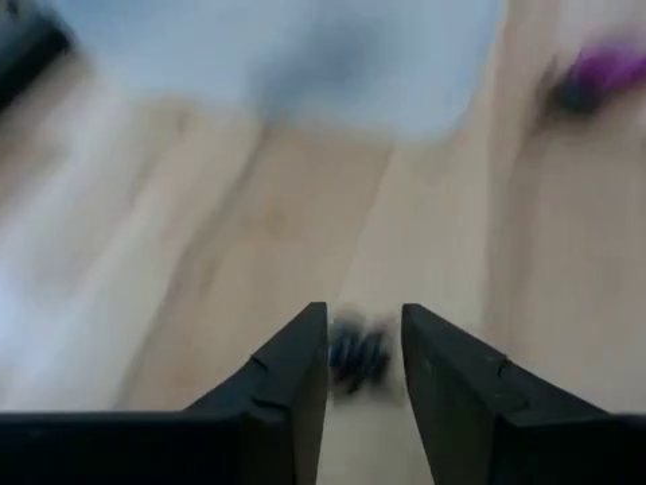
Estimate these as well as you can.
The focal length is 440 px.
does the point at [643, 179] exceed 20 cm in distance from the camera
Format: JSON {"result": false}
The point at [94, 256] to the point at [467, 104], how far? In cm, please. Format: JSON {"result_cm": 15.7}
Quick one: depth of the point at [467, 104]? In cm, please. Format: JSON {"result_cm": 17.9}
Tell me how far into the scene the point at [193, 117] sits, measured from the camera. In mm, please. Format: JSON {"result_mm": 194}
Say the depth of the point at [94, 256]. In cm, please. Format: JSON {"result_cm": 15.9}
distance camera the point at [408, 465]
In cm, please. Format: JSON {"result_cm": 11.1}
